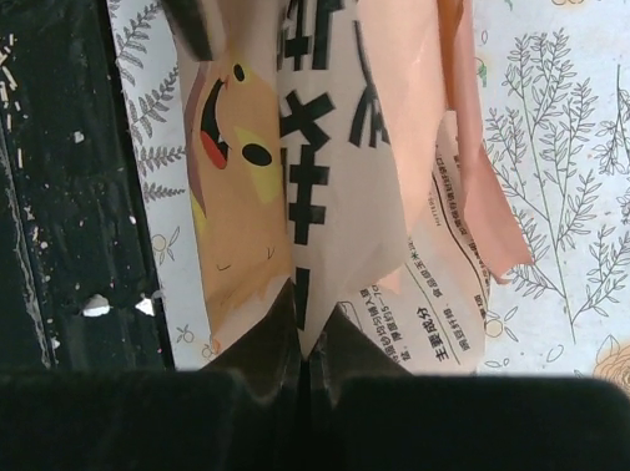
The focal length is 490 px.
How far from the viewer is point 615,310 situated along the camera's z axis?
24.7 cm

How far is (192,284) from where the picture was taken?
25.7 centimetres

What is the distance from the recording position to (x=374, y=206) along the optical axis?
3.70 inches

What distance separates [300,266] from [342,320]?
0.72 inches

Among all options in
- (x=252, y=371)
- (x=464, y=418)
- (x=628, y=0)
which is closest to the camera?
(x=464, y=418)

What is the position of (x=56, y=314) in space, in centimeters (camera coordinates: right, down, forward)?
(-14.0, 4.3, 26.5)

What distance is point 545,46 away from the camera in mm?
237

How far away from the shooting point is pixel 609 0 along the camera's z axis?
234 mm

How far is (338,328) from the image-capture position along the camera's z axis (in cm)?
10.1

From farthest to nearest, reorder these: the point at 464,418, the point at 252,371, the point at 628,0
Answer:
the point at 628,0, the point at 252,371, the point at 464,418

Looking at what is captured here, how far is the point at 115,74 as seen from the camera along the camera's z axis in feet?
0.831

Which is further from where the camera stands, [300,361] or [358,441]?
[300,361]

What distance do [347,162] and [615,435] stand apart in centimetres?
6.7

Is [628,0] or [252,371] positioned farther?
[628,0]

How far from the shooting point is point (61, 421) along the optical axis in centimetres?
3.2

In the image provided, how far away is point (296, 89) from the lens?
0.093 m

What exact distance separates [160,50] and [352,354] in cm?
21.6

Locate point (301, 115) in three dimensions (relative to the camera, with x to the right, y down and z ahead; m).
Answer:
(-0.003, -0.023, 0.093)

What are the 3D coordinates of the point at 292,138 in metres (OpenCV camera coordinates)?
(-0.004, -0.019, 0.094)

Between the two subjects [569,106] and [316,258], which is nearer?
[316,258]

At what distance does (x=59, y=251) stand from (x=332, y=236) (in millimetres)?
221

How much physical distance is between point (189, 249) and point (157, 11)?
0.123 meters

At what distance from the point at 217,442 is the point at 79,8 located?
0.281 m
